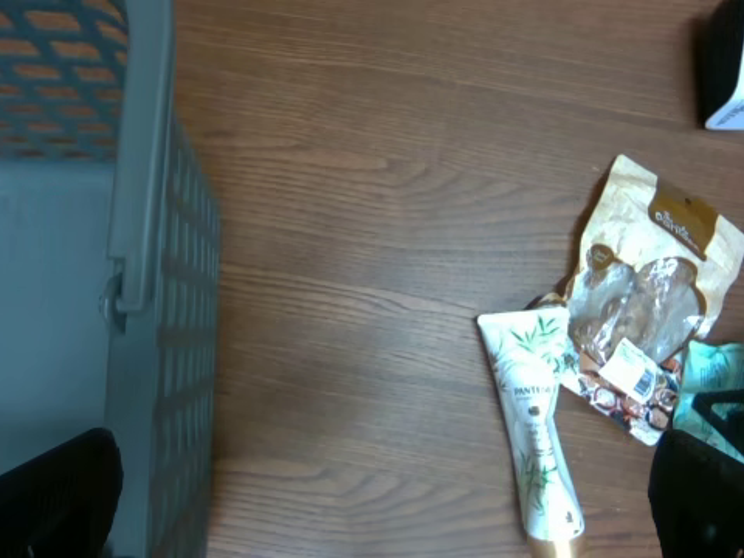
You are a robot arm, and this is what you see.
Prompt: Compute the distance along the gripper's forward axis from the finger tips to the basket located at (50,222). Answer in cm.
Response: 32.6 cm

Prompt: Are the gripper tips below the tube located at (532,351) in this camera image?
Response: yes

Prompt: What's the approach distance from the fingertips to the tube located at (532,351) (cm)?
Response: 29.5 cm

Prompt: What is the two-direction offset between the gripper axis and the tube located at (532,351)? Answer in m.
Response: right 0.134 m / down 0.177 m

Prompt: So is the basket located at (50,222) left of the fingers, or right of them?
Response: left

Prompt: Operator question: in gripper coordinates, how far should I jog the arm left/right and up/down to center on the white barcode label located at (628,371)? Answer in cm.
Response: right 22.1 cm / down 19.5 cm

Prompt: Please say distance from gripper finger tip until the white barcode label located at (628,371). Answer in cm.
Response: 41.4 cm

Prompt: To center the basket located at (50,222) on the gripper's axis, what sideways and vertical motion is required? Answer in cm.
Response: left 27.6 cm / down 7.0 cm

